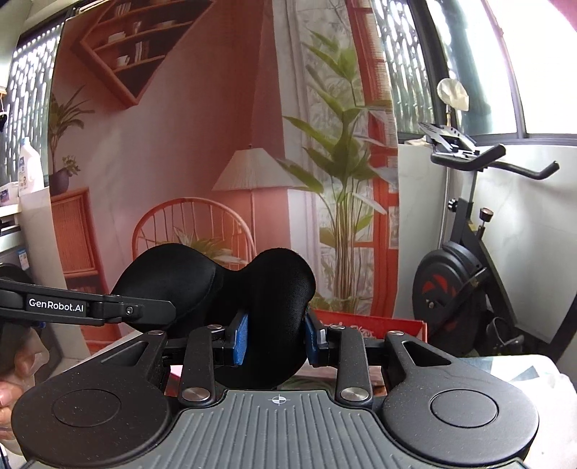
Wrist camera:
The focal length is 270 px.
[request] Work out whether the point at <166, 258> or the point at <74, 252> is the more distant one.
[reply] Out of the point at <166, 258> and the point at <74, 252>, the one further from the camera is the point at <74, 252>.
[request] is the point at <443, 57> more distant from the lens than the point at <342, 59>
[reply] yes
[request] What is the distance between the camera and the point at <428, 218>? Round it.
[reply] The estimated depth of the point at <428, 218> from the camera is 121cm.
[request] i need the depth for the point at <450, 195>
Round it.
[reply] The point at <450, 195> lies at roughly 116cm from the camera.
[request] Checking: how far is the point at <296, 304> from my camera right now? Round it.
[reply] The point at <296, 304> sits 13cm from the camera.
